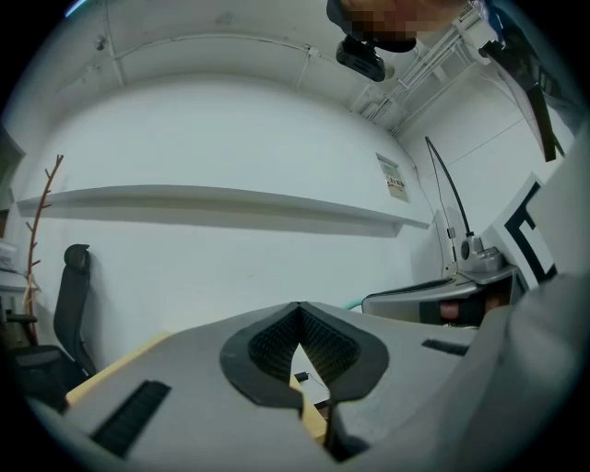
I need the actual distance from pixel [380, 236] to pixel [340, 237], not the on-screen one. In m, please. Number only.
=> 0.470
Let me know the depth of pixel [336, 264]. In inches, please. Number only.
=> 36.4
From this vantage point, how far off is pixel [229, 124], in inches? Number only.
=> 29.1
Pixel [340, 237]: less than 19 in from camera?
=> No
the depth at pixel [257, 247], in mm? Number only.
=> 774
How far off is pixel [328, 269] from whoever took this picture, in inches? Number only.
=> 35.1
